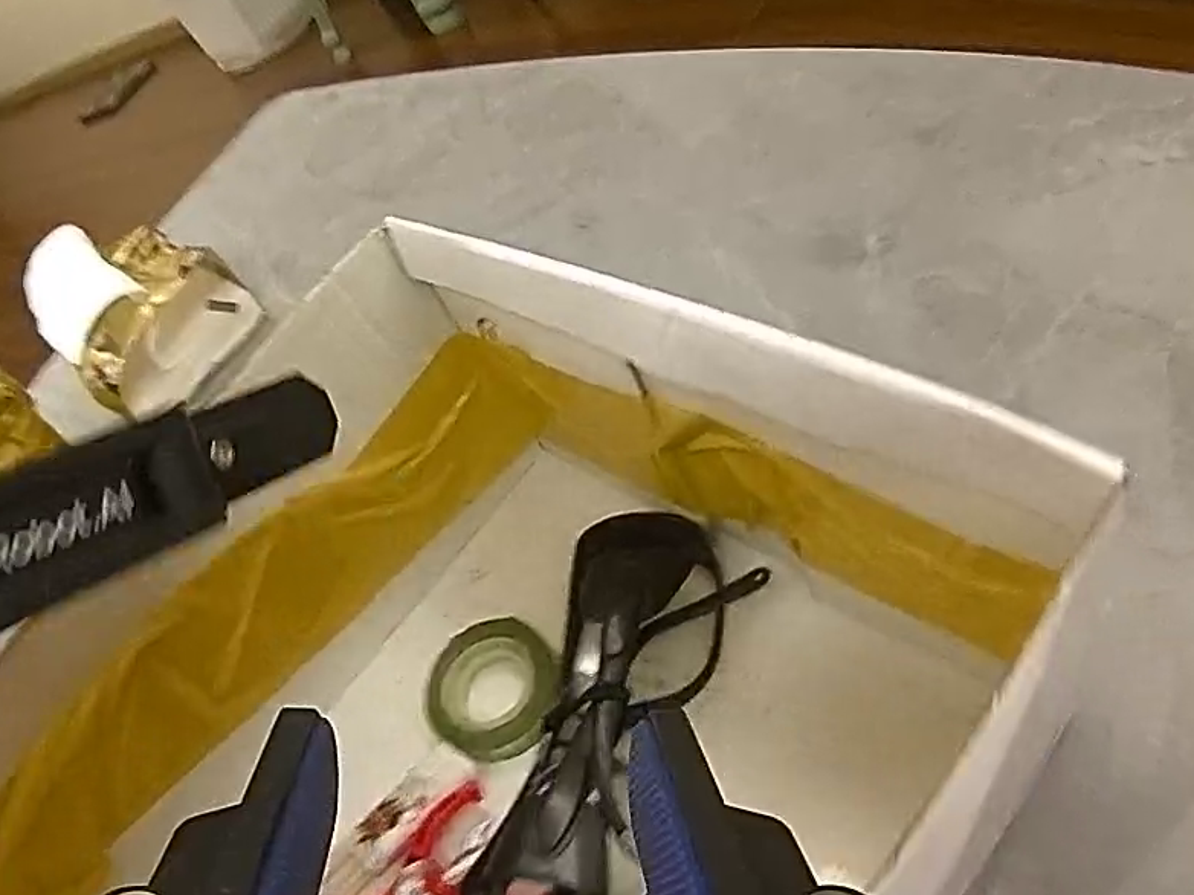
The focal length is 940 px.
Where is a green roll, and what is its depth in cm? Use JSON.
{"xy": [492, 714], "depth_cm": 30.8}
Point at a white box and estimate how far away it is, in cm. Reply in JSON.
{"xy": [900, 749], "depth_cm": 23.9}
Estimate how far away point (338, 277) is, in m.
0.276
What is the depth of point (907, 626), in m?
0.247
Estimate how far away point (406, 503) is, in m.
0.325
